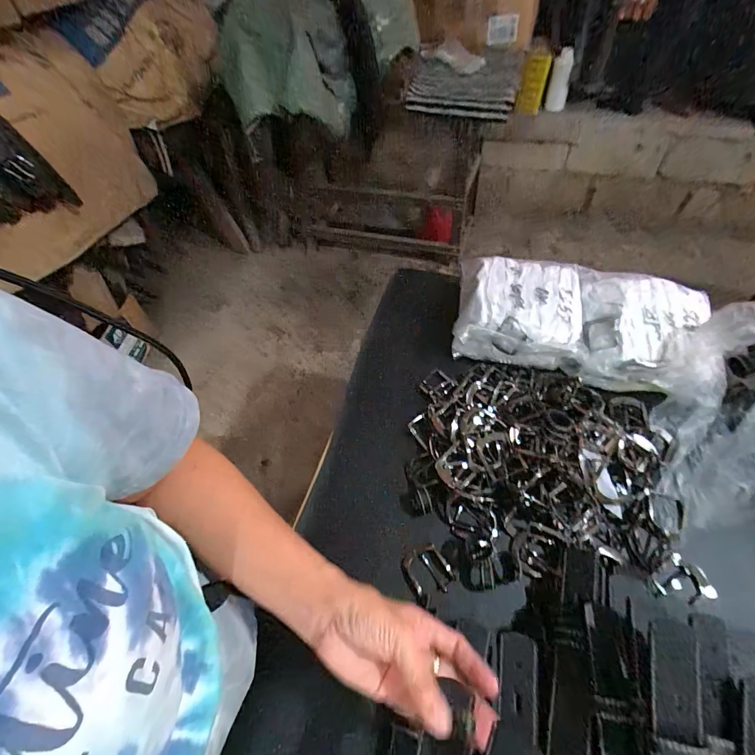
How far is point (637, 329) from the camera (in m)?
0.499
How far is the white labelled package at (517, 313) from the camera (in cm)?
56.7
